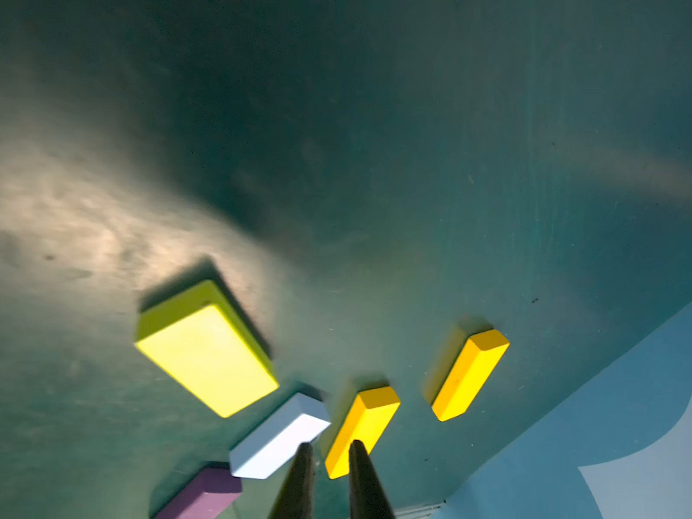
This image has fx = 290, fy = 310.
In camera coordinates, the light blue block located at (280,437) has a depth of 6.5 inches.
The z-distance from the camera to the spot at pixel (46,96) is 2.6 inches.
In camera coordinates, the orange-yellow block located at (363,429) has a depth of 8.0 inches.
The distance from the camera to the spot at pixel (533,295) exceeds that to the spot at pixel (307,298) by 3.8 inches.
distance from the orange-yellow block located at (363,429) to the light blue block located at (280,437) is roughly 2.5 inches
